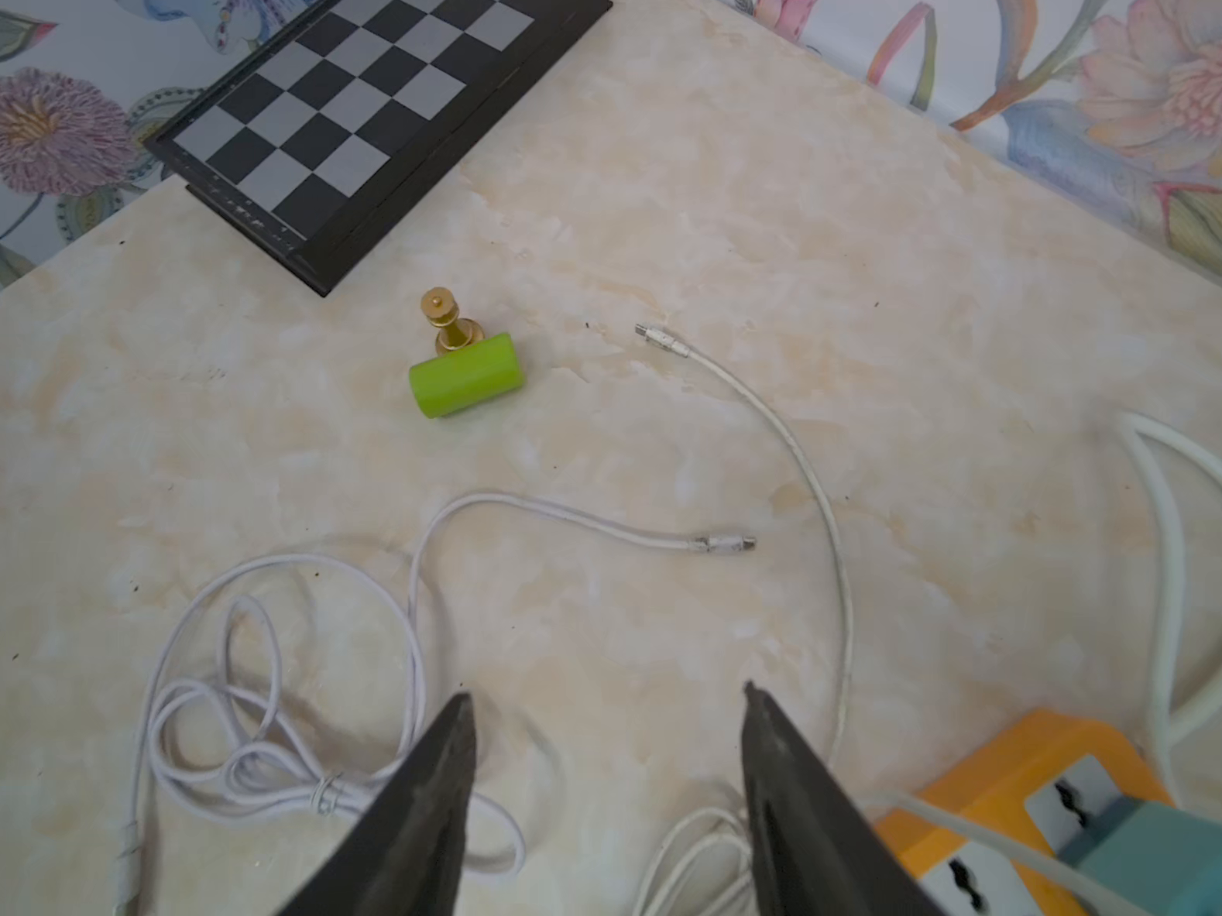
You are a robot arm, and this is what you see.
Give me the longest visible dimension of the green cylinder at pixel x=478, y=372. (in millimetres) About 58 mm.
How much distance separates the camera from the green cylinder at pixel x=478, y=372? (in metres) Somewhere near 0.278 m.
